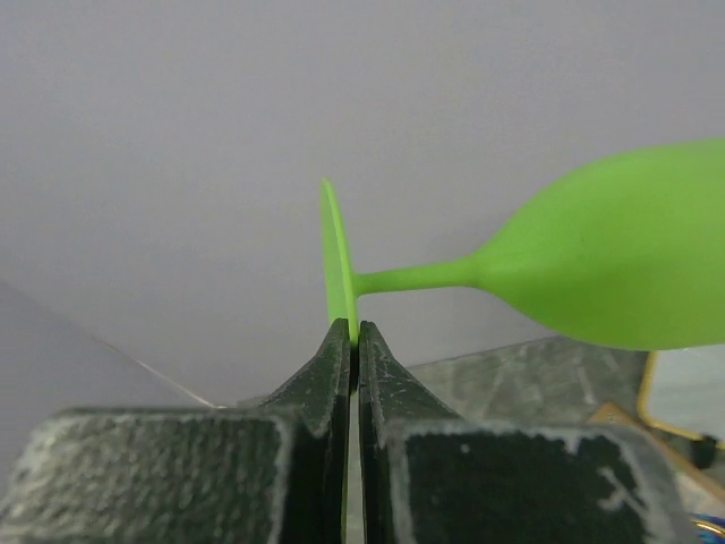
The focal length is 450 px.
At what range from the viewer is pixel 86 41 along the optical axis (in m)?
0.290

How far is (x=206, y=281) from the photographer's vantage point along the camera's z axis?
18.88 inches

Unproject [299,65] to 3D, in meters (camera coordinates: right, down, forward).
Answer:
(-0.044, -0.148, 0.312)

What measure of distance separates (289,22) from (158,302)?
340mm

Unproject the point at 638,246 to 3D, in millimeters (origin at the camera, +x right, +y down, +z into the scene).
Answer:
(85, -9, 135)

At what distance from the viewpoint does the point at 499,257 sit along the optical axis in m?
0.152

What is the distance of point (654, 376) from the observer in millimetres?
470

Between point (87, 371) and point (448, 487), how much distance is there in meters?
0.578

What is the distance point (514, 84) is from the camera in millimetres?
330

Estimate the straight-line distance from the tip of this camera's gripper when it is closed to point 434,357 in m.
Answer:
0.497

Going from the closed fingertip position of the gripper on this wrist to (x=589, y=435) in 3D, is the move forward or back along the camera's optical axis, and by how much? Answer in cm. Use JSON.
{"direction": "back", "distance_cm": 11.7}

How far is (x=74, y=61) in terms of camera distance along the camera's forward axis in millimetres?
298

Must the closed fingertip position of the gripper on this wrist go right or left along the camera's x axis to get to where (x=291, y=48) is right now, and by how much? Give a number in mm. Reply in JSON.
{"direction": "left", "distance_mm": 49}

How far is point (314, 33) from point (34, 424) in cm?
44.4

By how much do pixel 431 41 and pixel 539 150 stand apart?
13.8 centimetres

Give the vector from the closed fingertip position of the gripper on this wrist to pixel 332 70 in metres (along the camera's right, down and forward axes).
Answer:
(-0.022, -0.165, 0.166)

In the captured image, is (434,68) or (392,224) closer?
(434,68)

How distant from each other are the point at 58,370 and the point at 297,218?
12.17 inches

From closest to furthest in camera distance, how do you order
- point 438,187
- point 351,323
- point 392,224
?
1. point 351,323
2. point 438,187
3. point 392,224

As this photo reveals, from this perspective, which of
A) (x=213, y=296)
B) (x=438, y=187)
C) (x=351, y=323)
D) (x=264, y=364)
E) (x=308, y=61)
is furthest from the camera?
(x=264, y=364)

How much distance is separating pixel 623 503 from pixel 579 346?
2.003 feet

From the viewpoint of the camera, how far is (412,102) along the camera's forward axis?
1.106ft

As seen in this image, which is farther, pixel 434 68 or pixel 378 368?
pixel 434 68

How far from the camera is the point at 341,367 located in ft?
0.335

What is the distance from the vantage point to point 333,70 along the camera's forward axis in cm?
31.6

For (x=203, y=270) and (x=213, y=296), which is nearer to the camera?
(x=203, y=270)

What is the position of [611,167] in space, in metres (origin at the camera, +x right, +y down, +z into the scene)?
(0.086, -0.037, 0.151)
